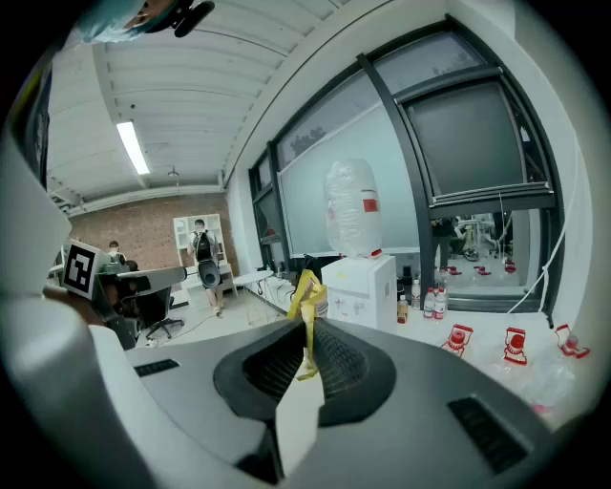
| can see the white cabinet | yes |
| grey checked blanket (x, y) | no grey checked blanket in this image |
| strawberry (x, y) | strawberry not visible |
